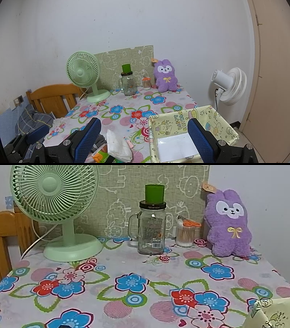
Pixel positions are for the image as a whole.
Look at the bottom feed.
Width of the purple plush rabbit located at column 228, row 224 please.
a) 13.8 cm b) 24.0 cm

a)

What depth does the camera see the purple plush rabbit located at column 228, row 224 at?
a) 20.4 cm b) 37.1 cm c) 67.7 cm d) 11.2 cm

c)

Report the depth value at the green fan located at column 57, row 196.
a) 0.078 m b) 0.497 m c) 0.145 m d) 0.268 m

b)

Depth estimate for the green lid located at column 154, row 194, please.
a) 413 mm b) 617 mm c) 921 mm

b)

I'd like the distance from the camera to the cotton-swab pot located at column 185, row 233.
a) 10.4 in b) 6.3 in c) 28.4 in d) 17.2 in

c)

